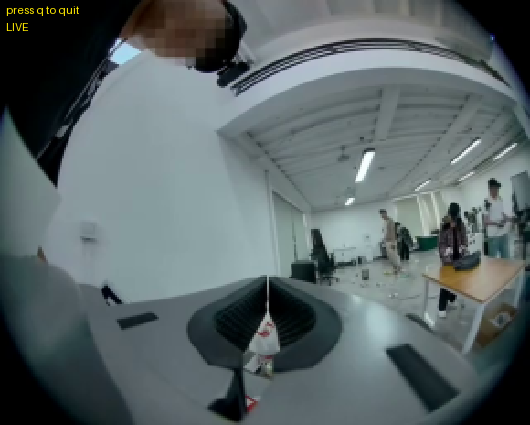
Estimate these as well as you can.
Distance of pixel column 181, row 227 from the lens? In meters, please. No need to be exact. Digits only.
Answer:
0.7
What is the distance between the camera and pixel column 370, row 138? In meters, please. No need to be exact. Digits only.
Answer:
1.5
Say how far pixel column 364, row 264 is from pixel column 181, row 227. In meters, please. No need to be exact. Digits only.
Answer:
5.7
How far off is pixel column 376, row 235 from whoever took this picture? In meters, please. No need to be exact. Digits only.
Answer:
4.0
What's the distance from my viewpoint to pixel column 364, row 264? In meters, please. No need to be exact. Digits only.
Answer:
4.0
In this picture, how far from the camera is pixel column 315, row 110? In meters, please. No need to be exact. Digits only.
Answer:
1.2
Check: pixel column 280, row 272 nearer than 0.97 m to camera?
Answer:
no
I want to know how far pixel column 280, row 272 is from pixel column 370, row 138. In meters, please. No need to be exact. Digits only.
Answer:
2.7
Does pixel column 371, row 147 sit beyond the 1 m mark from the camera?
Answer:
yes
